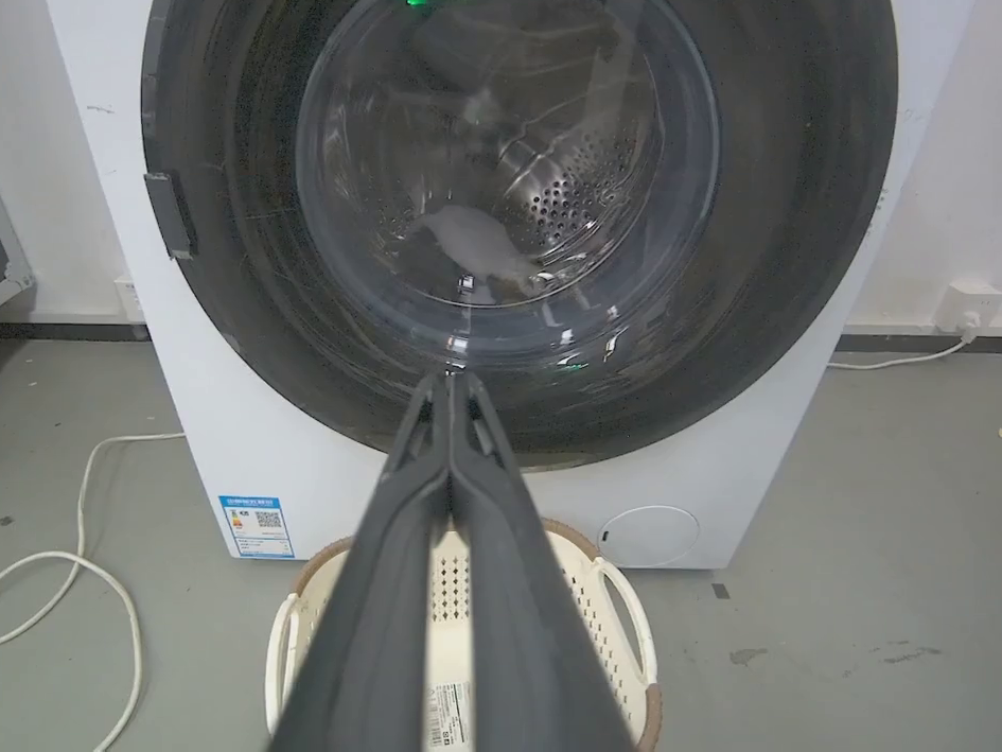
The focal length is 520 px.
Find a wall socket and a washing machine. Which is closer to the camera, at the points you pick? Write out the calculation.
Wall socket: at (971, 297), depth ~ 98.1 cm
Washing machine: at (547, 188), depth ~ 42.2 cm
Compare the depths: 42.2 < 98.1
Closer: washing machine
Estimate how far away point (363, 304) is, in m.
0.45
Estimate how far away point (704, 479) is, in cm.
54.2
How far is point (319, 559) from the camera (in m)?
0.50
